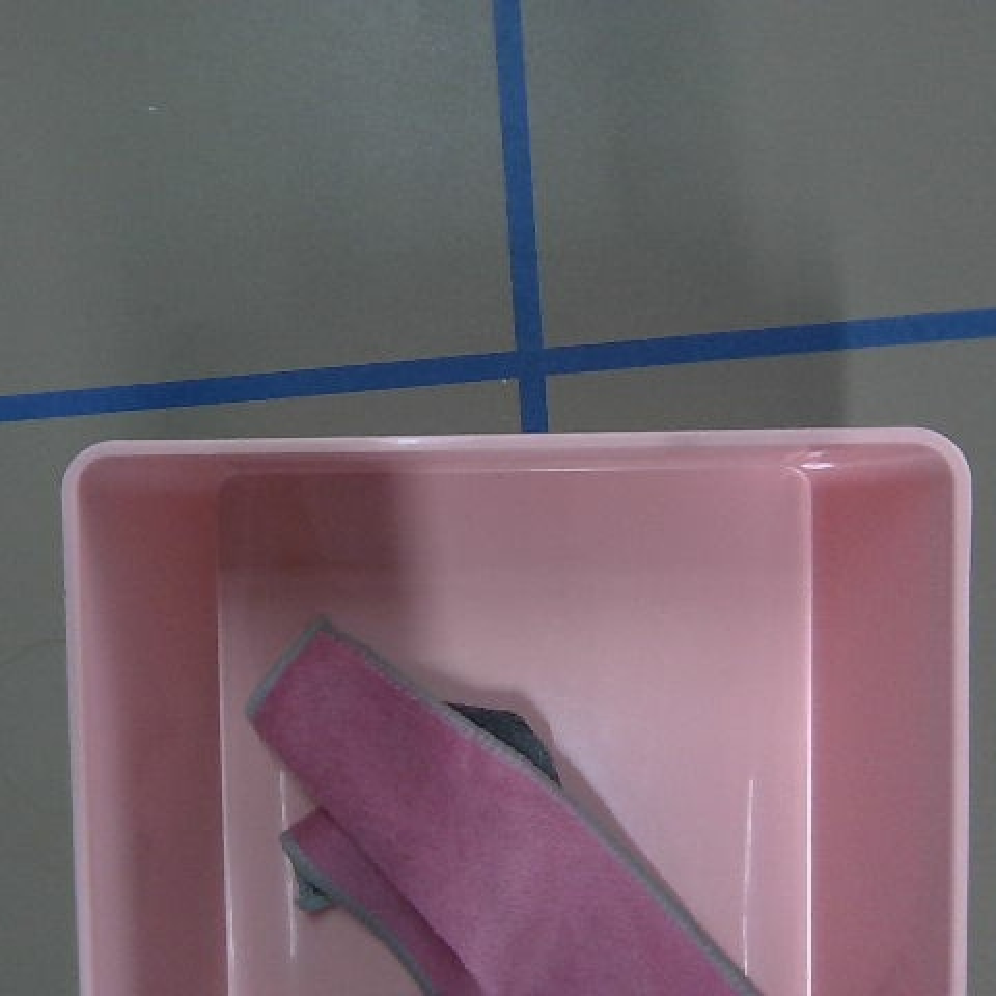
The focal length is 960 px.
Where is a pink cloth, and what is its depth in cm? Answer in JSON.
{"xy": [540, 903], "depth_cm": 33.7}
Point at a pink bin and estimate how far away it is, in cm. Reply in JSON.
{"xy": [718, 613], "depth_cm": 34.9}
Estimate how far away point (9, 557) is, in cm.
38.1
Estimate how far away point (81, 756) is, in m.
0.28
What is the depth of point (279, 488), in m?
0.36
